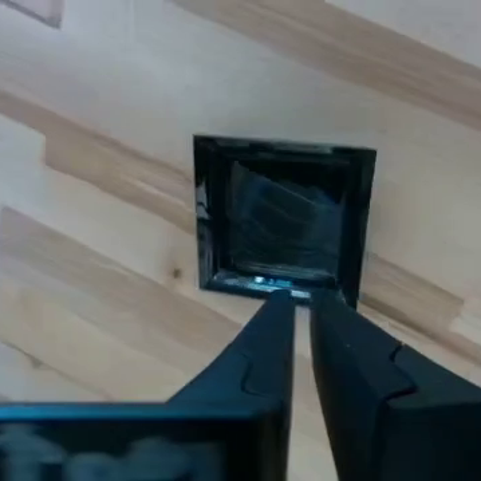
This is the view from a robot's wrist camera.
How far sideways, vertically and forward or back is the square plate located at x=283, y=216 from the tool tip? I need it in mm. Count right and up and forward as positive.
[-5, 5, 63]
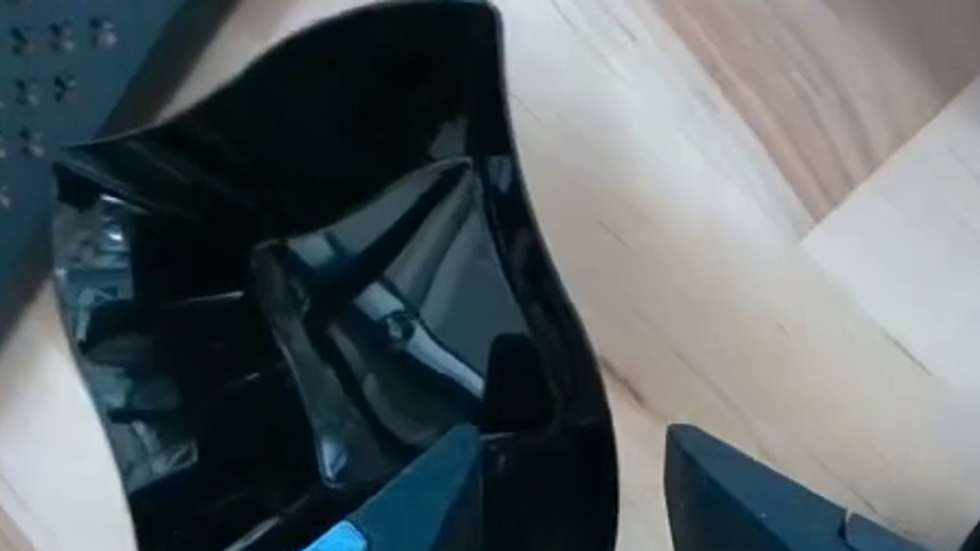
How far sideways, vertically and forward or back is the glossy black square dish located at x=328, y=304 from the tool tip? I need it in mm. Count right and up and forward as positive.
[-50, 11, 44]
